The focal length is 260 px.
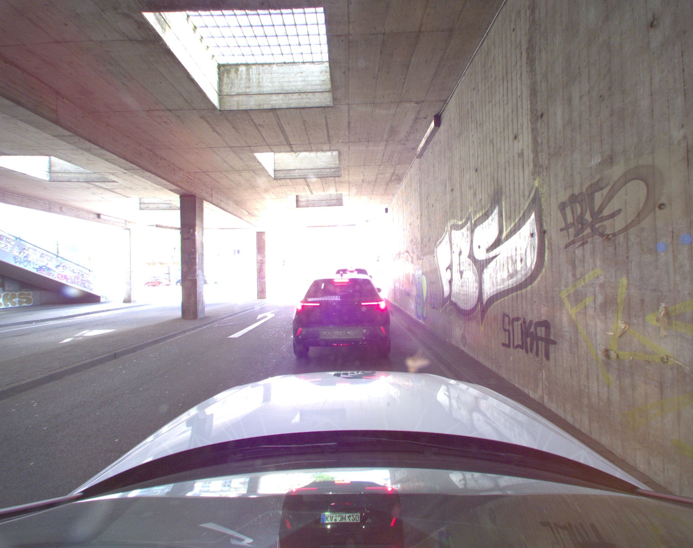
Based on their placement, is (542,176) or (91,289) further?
(91,289)

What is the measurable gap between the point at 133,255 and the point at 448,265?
18.6 m

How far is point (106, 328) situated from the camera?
26.0 ft

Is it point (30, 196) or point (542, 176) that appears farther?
point (30, 196)

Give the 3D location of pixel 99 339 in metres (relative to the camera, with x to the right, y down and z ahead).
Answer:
(-5.71, 1.49, 5.88)

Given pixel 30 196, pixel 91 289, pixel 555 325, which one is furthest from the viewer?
pixel 91 289

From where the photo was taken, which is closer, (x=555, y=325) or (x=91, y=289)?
(x=555, y=325)

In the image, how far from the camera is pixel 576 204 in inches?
91.6

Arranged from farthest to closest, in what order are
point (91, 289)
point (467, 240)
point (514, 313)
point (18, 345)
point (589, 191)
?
point (91, 289) > point (18, 345) > point (467, 240) > point (514, 313) > point (589, 191)

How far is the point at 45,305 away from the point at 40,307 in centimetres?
126

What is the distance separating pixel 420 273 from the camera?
7.52 m

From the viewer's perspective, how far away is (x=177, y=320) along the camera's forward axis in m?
8.20

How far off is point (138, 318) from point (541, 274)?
483 inches

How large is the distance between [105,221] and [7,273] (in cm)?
443

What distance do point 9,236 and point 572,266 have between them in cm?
2174

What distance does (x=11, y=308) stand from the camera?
41.6 feet

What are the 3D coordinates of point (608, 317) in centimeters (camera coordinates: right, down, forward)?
(206, 36, 208)

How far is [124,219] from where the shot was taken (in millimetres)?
14972

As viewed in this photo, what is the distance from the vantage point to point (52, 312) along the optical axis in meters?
11.7

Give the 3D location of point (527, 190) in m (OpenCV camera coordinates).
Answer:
(2.01, -0.92, 2.96)

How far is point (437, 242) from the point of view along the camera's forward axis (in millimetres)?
5949

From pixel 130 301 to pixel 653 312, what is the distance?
68.1 ft

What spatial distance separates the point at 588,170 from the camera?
222 cm
